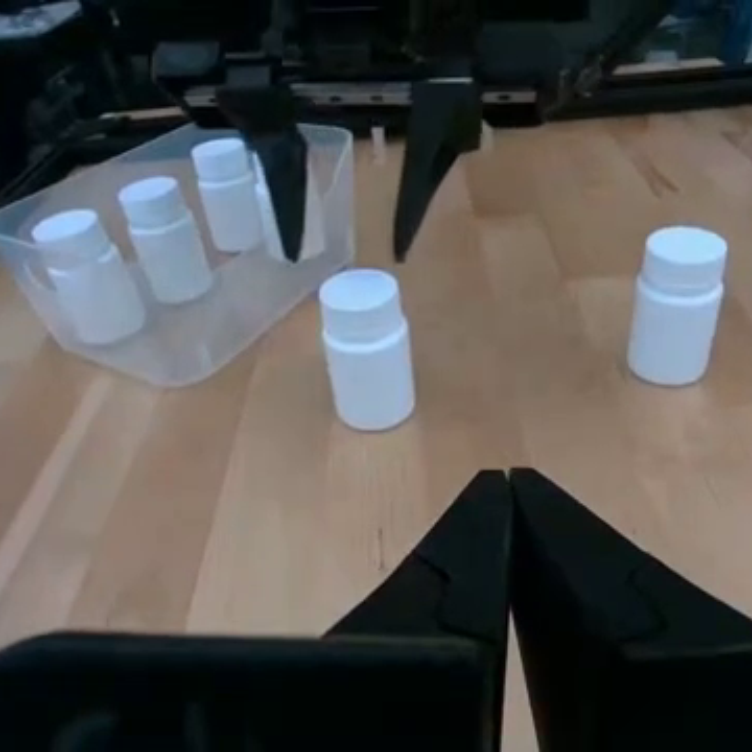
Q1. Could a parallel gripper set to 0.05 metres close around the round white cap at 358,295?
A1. yep

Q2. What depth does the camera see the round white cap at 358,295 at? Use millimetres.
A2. around 303 millimetres

